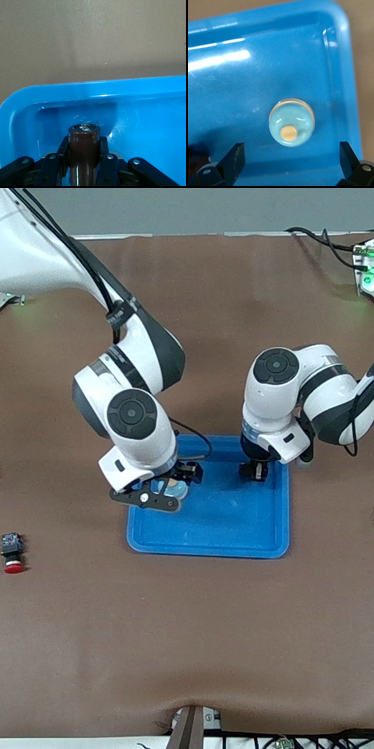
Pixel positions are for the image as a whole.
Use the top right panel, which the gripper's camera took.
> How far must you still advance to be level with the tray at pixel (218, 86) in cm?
8
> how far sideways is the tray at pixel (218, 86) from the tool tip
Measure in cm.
11 to the left
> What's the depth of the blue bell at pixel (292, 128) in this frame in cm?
21
